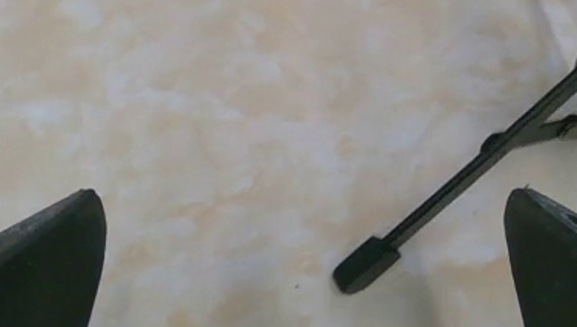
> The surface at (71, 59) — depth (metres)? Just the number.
0.293
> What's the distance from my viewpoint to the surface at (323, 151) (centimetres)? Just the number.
25.6
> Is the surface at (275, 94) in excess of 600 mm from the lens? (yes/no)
no
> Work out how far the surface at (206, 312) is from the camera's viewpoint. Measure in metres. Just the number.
0.227
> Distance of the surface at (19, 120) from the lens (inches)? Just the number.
10.9
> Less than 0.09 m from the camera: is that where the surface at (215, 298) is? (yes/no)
no
